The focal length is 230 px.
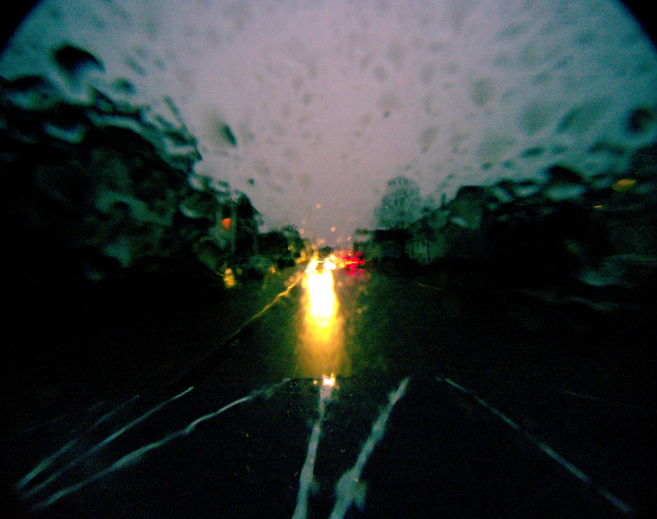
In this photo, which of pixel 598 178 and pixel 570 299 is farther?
pixel 598 178

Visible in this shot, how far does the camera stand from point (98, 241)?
9.11 metres

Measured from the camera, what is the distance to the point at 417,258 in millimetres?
34118

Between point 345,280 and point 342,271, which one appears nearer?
point 345,280

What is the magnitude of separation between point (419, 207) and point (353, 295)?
16789mm

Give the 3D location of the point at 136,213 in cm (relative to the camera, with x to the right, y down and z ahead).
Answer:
(-903, -226, 1079)

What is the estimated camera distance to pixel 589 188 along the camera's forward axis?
22718 mm

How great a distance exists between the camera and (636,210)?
11201 mm

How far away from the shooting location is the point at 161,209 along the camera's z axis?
40.7 ft

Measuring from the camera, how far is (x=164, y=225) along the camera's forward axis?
41.5 ft

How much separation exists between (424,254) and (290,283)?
25869mm

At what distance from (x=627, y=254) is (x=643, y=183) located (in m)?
3.35

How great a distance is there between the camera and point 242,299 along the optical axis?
9194 mm

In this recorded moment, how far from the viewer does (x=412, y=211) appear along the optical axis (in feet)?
78.4

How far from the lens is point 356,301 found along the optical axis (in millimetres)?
8712

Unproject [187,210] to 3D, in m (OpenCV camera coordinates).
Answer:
(-9.35, -3.37, 15.14)

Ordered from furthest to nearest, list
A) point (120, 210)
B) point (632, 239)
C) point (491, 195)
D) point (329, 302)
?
point (491, 195)
point (632, 239)
point (120, 210)
point (329, 302)

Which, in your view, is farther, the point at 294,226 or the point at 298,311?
the point at 294,226

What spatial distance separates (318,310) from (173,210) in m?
11.4

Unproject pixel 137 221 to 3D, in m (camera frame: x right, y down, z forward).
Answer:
(-9.02, -1.91, 10.79)

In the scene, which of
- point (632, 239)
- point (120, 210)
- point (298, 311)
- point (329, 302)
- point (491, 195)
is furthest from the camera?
point (491, 195)

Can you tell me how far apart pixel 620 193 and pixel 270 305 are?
18040 millimetres

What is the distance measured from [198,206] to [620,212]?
24.4 m
